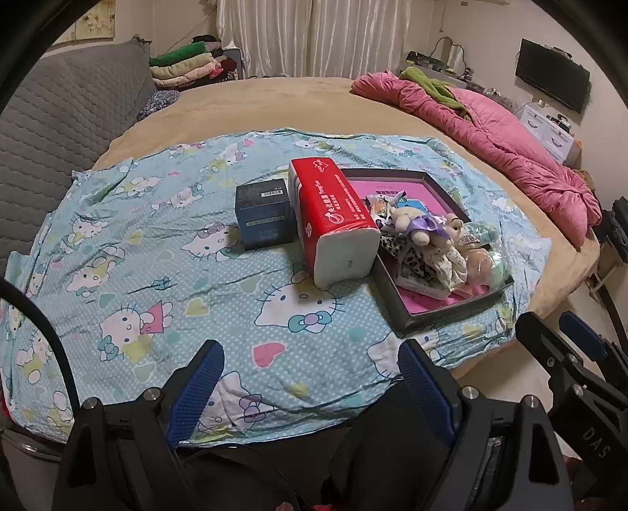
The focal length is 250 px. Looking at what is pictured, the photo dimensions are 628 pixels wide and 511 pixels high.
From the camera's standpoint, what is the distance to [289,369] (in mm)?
236

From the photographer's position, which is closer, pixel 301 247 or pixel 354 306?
pixel 354 306

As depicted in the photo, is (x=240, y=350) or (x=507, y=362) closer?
(x=240, y=350)

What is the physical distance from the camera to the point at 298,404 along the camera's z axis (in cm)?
22.0

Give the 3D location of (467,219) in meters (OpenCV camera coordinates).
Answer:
(0.287, -0.073, 0.391)

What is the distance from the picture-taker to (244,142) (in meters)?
0.584

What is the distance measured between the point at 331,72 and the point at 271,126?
8.277 feet

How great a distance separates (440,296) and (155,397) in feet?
1.020

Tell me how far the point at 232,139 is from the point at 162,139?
0.939ft

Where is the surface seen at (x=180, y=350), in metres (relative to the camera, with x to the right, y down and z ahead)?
(-0.151, 0.104, 0.230)

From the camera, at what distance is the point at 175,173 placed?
49.1 centimetres

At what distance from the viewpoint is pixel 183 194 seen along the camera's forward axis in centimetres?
43.2

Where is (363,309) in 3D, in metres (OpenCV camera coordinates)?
(0.061, 0.065, 0.291)

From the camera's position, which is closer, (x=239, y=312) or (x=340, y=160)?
(x=239, y=312)

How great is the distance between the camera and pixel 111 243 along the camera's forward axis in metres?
0.331

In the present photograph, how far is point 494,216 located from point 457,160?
25.0 centimetres

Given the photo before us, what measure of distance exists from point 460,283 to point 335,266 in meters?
0.160

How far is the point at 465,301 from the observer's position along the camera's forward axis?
0.273 m

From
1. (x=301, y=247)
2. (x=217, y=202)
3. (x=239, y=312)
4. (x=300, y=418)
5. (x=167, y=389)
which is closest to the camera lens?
(x=167, y=389)

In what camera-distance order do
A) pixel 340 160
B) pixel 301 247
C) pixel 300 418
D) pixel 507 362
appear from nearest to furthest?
pixel 300 418 → pixel 301 247 → pixel 340 160 → pixel 507 362

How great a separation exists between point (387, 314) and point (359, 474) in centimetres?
19.8

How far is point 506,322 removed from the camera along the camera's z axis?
28.8 cm

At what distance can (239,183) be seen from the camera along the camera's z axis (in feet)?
1.530
